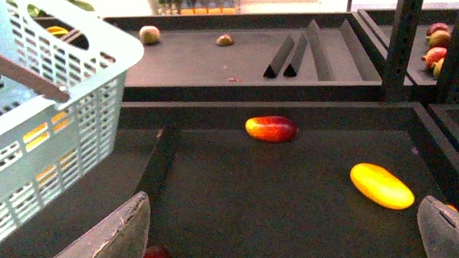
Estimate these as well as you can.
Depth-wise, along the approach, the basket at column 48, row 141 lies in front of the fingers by 23.4 cm.
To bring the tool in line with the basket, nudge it left.
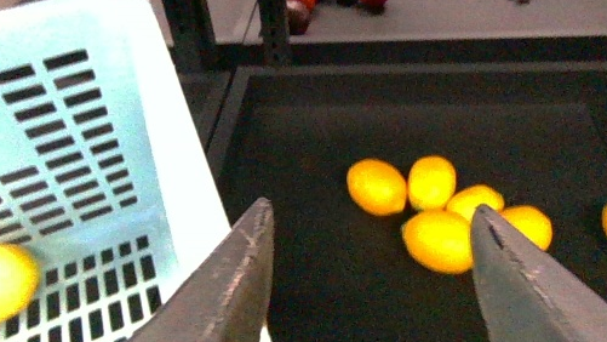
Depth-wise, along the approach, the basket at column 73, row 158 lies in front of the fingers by 19.7 cm.
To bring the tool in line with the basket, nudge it left.
